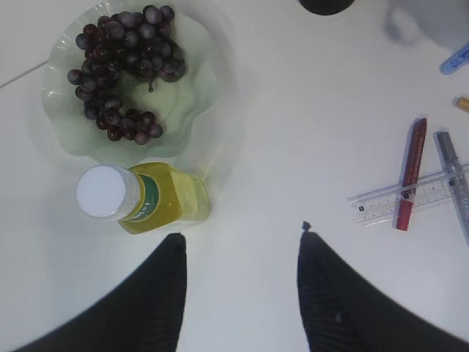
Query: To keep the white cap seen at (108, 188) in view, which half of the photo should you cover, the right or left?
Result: Right
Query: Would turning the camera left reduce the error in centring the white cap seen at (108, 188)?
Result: Yes
